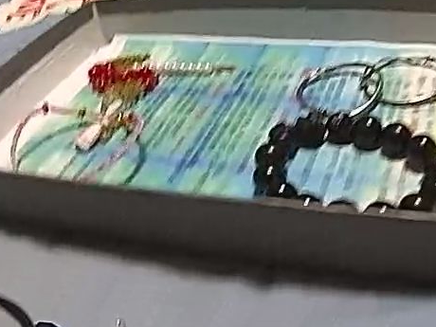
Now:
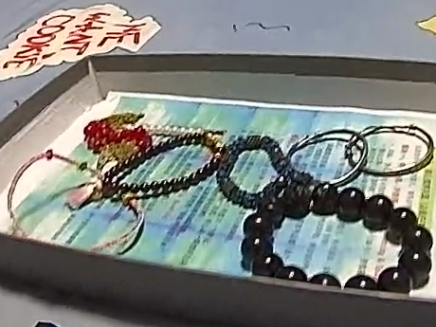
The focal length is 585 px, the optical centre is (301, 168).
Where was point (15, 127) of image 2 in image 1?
[17, 72]
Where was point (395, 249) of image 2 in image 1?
[416, 177]
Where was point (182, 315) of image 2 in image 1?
[191, 248]
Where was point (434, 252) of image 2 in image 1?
out of view
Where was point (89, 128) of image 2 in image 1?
[94, 71]
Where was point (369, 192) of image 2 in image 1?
[386, 121]
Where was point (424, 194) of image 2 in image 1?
out of view
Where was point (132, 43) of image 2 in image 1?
out of view
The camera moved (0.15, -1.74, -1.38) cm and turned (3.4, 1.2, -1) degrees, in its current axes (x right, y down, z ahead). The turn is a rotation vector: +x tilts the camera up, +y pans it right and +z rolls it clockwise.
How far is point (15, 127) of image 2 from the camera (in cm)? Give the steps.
In image 1: (17, 72)
Lens distortion: too large to triangulate
Depth by eye ≈ 34.0 cm
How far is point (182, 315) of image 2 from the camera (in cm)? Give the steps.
In image 1: (191, 248)
Lens distortion: too large to triangulate
Depth by eye ≈ 23.1 cm
